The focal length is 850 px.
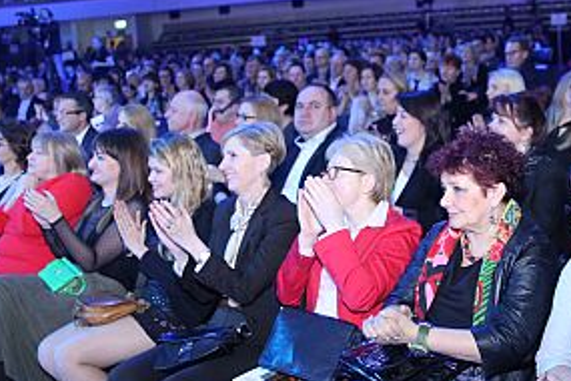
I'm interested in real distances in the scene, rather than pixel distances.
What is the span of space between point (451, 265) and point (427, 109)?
6.85 feet

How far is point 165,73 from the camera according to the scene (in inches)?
515

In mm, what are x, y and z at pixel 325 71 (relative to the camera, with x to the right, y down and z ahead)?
(595, -1740, 12279)

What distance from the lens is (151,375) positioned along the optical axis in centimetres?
336

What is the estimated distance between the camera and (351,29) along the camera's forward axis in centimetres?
2495

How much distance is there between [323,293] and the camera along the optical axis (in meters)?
3.19

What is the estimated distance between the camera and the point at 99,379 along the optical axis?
370 cm

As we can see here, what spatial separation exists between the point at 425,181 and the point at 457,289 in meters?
1.88

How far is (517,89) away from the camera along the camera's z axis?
5.47m

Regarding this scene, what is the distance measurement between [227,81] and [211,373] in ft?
23.8

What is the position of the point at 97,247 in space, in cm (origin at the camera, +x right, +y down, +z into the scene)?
(-88, 27, 413)

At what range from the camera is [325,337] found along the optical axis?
287cm

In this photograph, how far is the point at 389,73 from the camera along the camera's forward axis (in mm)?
6837

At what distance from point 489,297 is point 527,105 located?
70.6 inches

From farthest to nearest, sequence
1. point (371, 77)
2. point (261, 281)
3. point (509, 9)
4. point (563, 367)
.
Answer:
point (509, 9)
point (371, 77)
point (261, 281)
point (563, 367)

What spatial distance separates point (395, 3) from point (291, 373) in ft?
77.5

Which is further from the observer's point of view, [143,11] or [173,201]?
[143,11]

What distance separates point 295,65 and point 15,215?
6347 mm

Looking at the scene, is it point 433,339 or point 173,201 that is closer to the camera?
point 433,339

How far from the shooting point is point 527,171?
3772 mm

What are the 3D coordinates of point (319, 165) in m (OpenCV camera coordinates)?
(0.21, -0.15, 5.18)

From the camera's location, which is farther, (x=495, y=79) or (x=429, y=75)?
(x=429, y=75)

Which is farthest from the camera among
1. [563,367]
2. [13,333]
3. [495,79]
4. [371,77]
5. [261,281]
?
[371,77]
